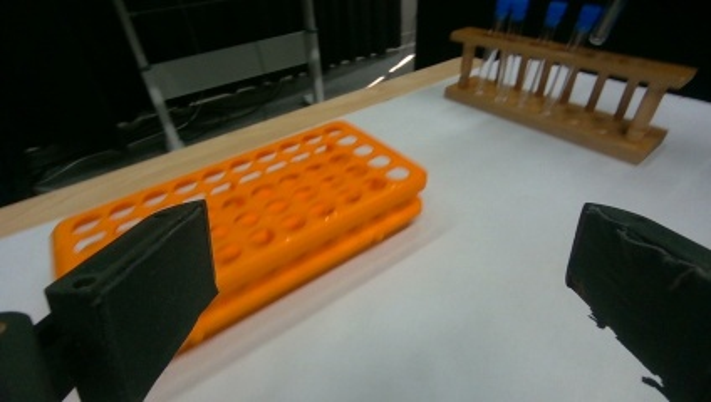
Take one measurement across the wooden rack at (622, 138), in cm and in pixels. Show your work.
Real size ≈ 21.4 cm
Edge pixels: (460, 77), (653, 113)
Apparent size = √((653 − 460)² + (113 − 77)²) = 196 px
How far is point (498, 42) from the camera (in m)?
0.41
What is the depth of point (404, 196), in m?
0.27
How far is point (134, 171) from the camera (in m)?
0.43
